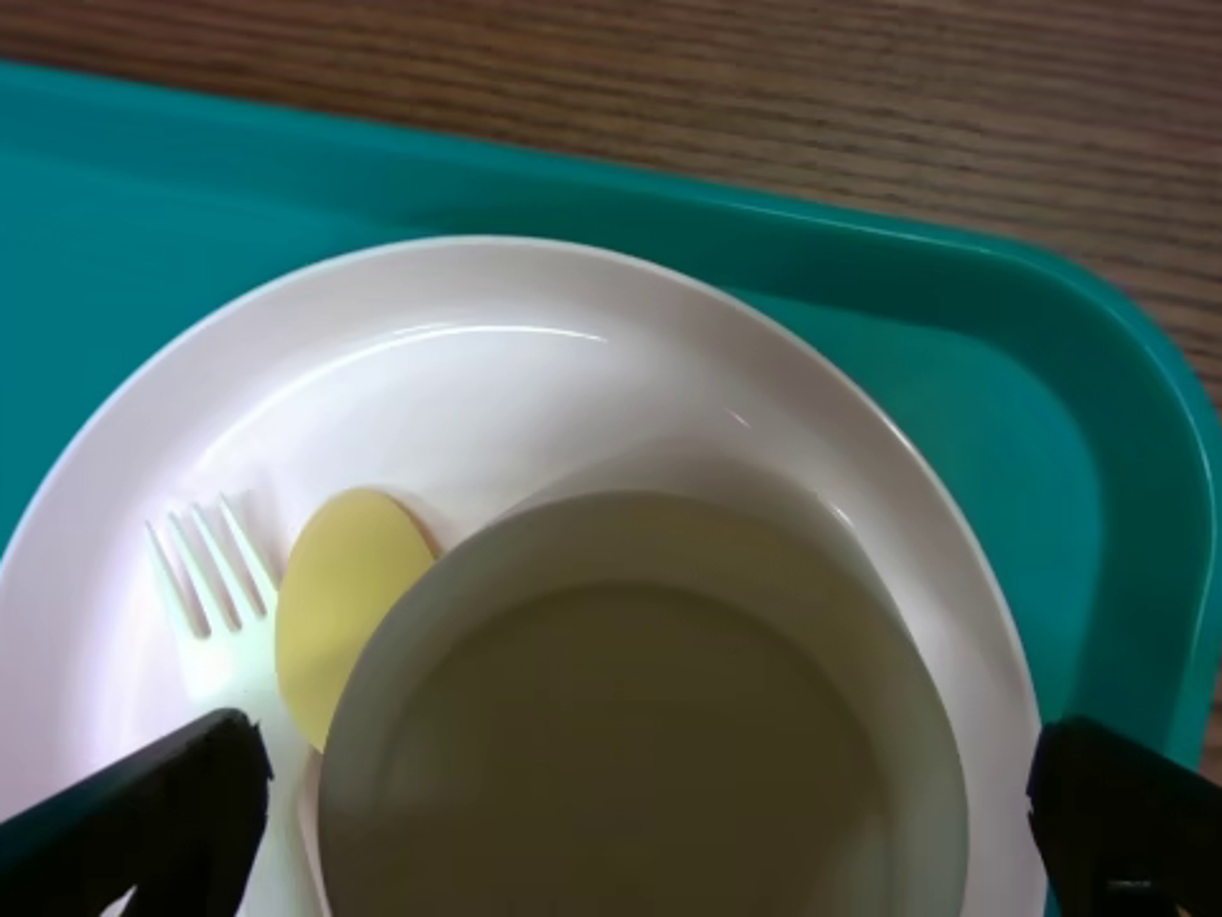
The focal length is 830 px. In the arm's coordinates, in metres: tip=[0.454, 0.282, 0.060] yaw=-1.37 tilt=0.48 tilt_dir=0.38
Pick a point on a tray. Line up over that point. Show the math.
Tray: at (39, 182)
Going straight down, the gripper lands at: (645, 758)
Error right in the picture ≈ -0.137 m
Error up in the picture ≈ 0.095 m
Picture right, in the arm's axes = (cos(yaw), sin(yaw)) = (cos(-1.37), sin(-1.37)) = (0.199, -0.980)
Picture up, in the arm's axes = (-sin(yaw), cos(yaw)) = (0.980, 0.199)
Move = error right × picture right + error up × picture up = -0.137 × (0.199, -0.980) + 0.095 × (0.980, 0.199) = (0.066, 0.153) m
Target = tip + move = (0.454, 0.282) + (0.066, 0.153) = (0.520, 0.435) m
Distance to move = √(0.066² + 0.153²) = 0.167 m
Lined up before moving (within 0.02 m)? 0.167 ≥ 0.02, so no
